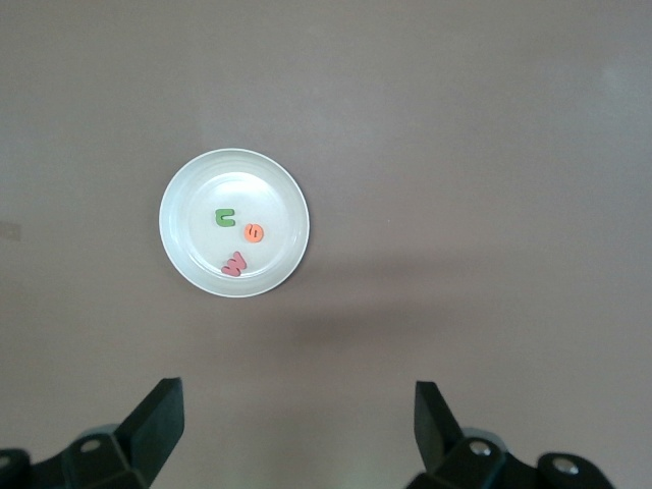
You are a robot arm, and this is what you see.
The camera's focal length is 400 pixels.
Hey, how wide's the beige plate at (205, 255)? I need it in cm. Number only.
20.0
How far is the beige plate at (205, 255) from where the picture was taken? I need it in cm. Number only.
54.4
